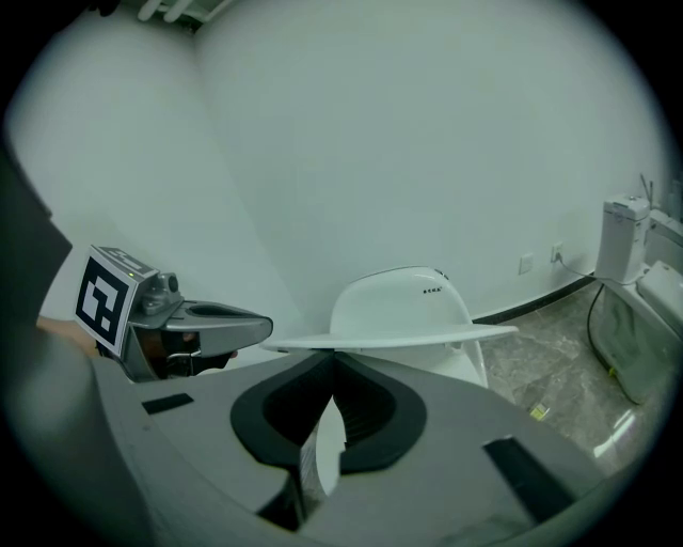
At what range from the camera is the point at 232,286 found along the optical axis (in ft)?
2.014

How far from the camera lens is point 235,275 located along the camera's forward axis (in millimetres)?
638

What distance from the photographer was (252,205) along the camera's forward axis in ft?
2.383

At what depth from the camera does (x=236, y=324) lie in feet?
0.424

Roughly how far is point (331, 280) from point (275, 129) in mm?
747

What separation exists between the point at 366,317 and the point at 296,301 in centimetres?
58.9

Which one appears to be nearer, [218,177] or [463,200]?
[463,200]

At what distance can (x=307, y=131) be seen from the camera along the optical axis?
52.5cm

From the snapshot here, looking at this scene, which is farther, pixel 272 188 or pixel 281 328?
pixel 281 328

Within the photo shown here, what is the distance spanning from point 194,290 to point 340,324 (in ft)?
1.767

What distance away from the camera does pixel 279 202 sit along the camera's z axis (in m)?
0.687

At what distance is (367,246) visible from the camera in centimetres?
67.8

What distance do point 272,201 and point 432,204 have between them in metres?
0.691

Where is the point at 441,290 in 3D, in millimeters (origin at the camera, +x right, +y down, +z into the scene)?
(253, 44, 360)

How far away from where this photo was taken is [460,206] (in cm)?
51.2

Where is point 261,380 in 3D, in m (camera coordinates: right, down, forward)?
(-0.034, 0.048, 0.059)

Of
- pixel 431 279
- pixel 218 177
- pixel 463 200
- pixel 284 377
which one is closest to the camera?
pixel 284 377
